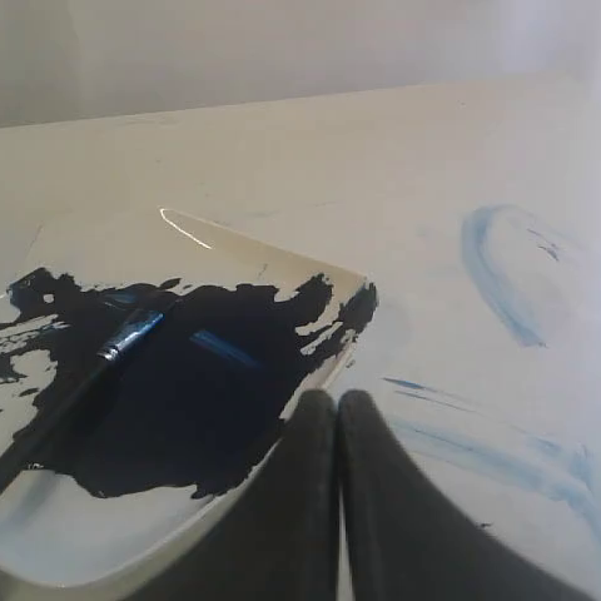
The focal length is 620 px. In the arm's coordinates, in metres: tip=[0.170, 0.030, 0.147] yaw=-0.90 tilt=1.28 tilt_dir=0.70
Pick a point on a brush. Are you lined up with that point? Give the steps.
Brush: pixel (43, 418)
Spot straight below the gripper: below the picture
Gap right in the picture ≈ -0.160 m
Gap up in the picture ≈ 0.142 m
Picture right, in the arm's axes = (cos(yaw), sin(yaw)) = (cos(-0.90), sin(-0.90)) = (0.622, -0.783)
Picture up, in the arm's axes = (-sin(yaw), cos(yaw)) = (0.783, 0.622)
Move = gap right × picture right + gap up × picture up = -0.160 × (0.622, -0.783) + 0.142 × (0.783, 0.622) = (0.012, 0.214) m
Target = tip + move = (0.170, 0.030) + (0.012, 0.214) = (0.182, 0.244) m
Length of the move = √(0.012² + 0.214²) = 0.214 m
Lined up (within 0.02 m)? 0.214 ≥ 0.02, so no
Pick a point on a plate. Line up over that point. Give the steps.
Plate: pixel (88, 557)
Spot straight below the gripper: below the picture
Gap right in the picture ≈ -0.114 m
Gap up in the picture ≈ 0.067 m
Picture right, in the arm's axes = (cos(yaw), sin(yaw)) = (cos(-0.90), sin(-0.90)) = (0.622, -0.783)
Picture up, in the arm's axes = (-sin(yaw), cos(yaw)) = (0.783, 0.622)
Move = gap right × picture right + gap up × picture up = -0.114 × (0.622, -0.783) + 0.067 × (0.783, 0.622) = (-0.018, 0.131) m
Target = tip + move = (0.170, 0.030) + (-0.018, 0.131) = (0.152, 0.161) m
Length of the move = √((-0.018)² + 0.131²) = 0.132 m
Lined up already (within 0.02 m)? 0.132 ≥ 0.02, so no
